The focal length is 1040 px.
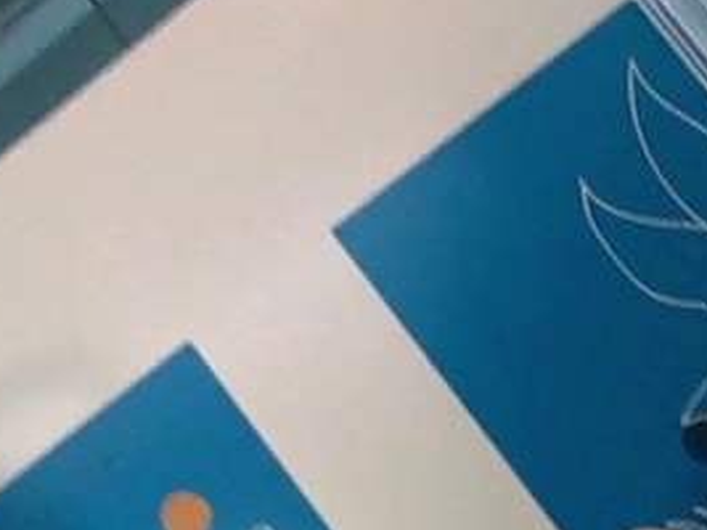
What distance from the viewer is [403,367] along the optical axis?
2.299 ft

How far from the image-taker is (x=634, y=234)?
0.69 metres

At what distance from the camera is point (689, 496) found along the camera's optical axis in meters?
0.68

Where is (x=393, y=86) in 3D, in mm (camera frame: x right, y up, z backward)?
(27, 119, -709)

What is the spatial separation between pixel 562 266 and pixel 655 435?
127mm

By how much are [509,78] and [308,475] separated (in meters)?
0.30

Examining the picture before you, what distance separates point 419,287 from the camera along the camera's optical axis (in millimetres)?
702

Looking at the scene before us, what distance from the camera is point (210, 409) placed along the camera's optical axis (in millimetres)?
711

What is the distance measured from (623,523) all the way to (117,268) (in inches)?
15.09

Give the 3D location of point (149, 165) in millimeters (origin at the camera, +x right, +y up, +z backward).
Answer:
(-141, 68, -721)

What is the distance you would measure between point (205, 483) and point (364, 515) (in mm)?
112

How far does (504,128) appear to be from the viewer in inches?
27.60

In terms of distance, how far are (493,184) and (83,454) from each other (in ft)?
1.11

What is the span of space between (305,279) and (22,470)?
0.24m

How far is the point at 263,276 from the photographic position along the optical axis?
28.02 inches

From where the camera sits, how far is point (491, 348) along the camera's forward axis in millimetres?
696

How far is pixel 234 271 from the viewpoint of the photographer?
28.10 inches

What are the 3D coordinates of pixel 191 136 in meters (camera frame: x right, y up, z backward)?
(-0.111, 0.087, -0.720)
